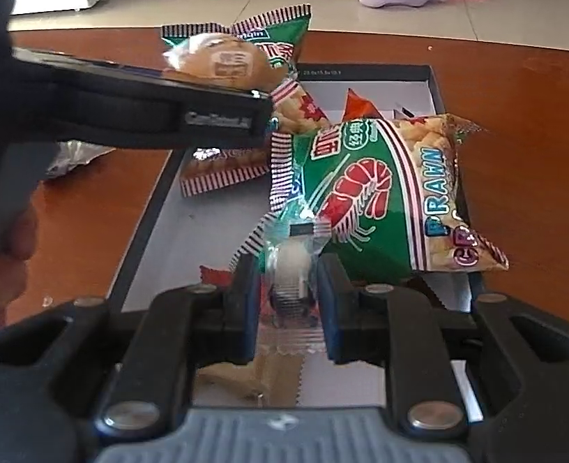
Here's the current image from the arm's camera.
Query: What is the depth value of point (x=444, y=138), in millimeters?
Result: 246 millimeters
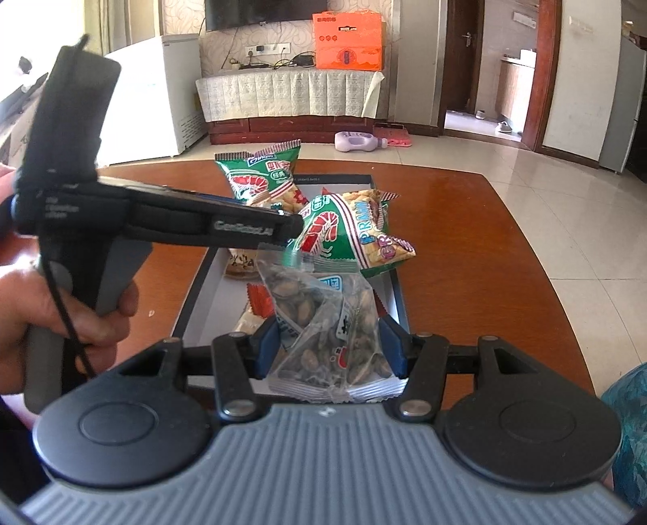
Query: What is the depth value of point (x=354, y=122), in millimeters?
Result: 1823 millimeters
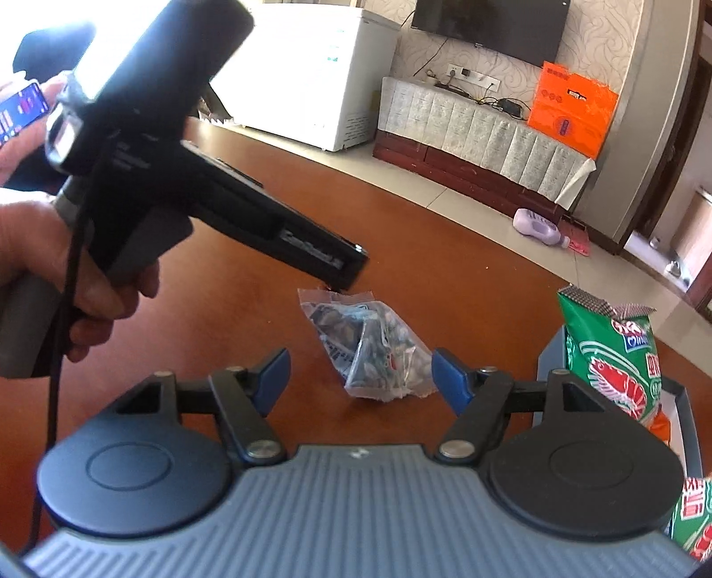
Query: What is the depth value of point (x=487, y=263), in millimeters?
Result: 358 millimeters
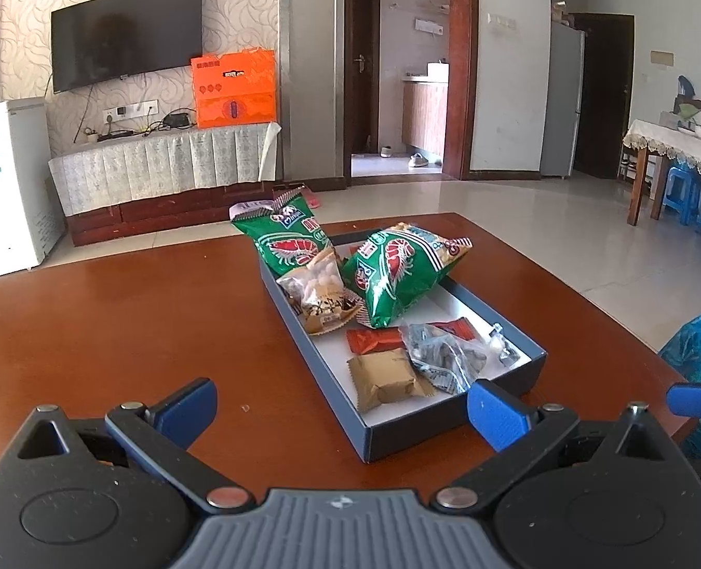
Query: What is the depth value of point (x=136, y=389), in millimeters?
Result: 309 millimeters
